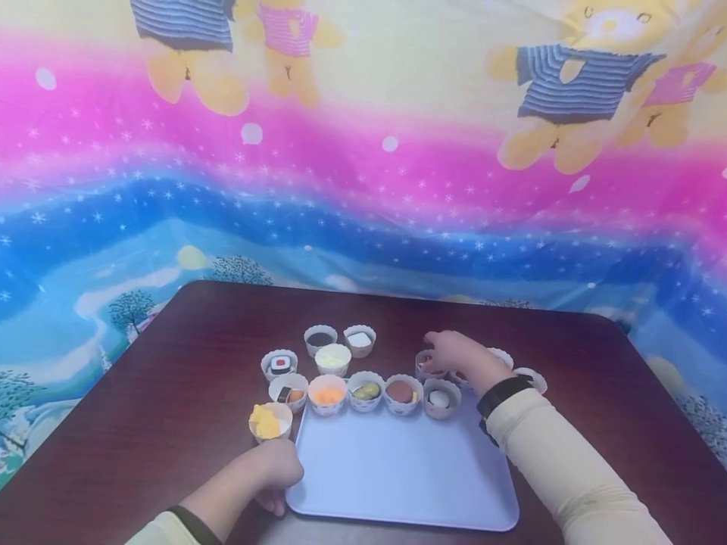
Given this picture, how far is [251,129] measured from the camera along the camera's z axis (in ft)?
2.030

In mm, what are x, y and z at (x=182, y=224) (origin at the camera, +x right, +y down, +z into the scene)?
(-384, -113, 770)

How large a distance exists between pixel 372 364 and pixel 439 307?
290mm

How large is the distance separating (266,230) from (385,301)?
345 millimetres

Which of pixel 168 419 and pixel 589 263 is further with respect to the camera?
pixel 589 263

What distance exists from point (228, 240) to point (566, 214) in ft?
2.275

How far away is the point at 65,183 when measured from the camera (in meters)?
0.528

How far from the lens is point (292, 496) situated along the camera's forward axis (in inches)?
18.22

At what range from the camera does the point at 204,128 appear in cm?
59.9

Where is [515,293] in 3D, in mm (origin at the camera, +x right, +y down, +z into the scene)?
(342, 52, 795)

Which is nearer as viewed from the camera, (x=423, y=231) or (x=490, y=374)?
(x=490, y=374)

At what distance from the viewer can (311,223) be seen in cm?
74.2

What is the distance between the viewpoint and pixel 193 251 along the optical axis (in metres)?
0.815

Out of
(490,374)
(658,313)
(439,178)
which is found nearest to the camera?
(490,374)

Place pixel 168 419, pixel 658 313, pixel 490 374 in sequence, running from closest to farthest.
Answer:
pixel 490 374 → pixel 168 419 → pixel 658 313

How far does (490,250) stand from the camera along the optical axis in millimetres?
722

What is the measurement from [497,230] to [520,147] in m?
0.184

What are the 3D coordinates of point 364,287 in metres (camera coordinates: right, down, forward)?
(0.002, 0.040, 0.830)

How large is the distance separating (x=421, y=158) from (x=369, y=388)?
17.37 inches

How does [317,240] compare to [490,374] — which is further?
[317,240]

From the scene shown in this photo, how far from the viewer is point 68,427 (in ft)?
1.713

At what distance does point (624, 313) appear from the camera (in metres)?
0.839

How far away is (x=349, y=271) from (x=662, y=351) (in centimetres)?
65.5
